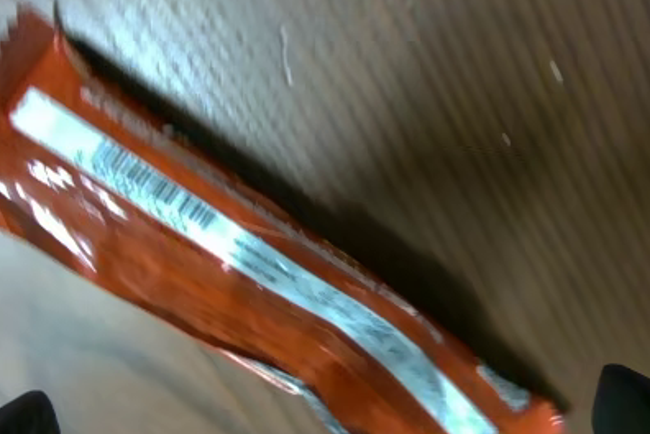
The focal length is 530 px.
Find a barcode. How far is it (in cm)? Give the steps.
Position in the image: (127, 173)
Opposite edges: (94, 152), (208, 226)
Size in pixels = √((208 − 94)² + (226 − 152)²) = 136 px
Actual size ≈ 3.2 cm
Distance from the camera = focal length × actual size ÷ size in pixels = 530 × 3.2 ÷ 136 = 12.5 cm
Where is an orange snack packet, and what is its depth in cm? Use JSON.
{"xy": [58, 158], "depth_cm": 12.6}
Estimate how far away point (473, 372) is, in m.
0.141
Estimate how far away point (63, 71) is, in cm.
12.8
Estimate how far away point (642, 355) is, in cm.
14.4
